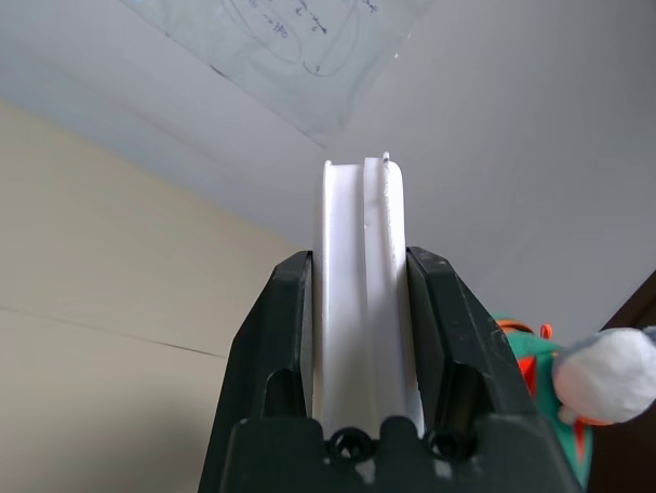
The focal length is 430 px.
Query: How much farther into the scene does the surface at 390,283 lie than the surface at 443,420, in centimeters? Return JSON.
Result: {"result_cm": 2.5}
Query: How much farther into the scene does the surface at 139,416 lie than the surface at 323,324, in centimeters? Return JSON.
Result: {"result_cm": 26.1}
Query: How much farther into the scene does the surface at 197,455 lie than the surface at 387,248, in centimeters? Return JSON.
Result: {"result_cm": 26.6}
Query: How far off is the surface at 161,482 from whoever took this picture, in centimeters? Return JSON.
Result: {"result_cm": 32.6}
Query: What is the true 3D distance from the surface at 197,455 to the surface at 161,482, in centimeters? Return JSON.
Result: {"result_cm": 4.7}
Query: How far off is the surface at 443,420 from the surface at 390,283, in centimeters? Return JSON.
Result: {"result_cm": 3.5}
